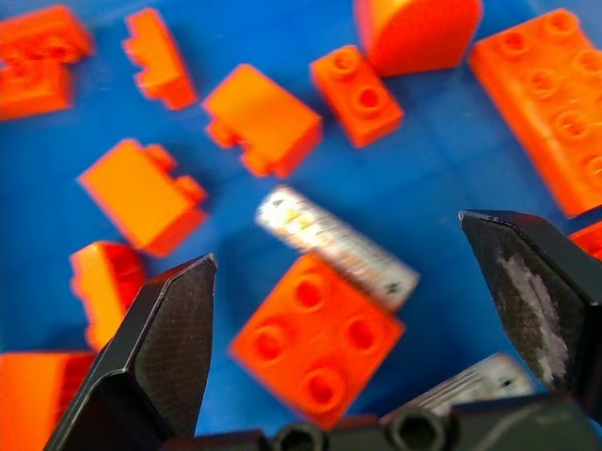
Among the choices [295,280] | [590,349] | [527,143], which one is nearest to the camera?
[590,349]

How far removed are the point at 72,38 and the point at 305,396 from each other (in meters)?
0.142

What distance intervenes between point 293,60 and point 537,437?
127mm

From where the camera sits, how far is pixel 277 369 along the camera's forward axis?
3.42 inches

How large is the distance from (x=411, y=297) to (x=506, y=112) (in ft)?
0.221

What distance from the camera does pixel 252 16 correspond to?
0.460ft

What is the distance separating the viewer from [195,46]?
0.137 m

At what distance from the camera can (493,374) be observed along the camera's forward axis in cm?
9.9

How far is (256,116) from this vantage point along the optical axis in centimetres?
11.3

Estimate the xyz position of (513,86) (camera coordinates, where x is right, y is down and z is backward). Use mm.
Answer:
(67, -43, -113)

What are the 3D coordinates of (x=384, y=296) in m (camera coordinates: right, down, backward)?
(0.023, 0.019, -0.097)

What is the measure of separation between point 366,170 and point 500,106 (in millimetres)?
49

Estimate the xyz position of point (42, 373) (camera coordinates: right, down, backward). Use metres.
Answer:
(-0.065, 0.038, -0.094)

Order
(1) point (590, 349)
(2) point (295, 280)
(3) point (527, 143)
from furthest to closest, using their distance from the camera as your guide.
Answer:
(3) point (527, 143) > (2) point (295, 280) > (1) point (590, 349)

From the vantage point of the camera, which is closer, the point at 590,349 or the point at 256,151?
the point at 590,349

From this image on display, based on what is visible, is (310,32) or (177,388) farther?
(310,32)

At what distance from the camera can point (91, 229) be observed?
12.2 centimetres

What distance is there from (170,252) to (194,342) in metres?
0.043

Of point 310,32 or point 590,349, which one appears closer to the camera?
point 590,349

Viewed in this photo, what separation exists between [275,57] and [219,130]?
0.123ft

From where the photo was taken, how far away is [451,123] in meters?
0.125

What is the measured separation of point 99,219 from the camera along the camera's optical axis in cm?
12.2

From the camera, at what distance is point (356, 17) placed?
0.435ft
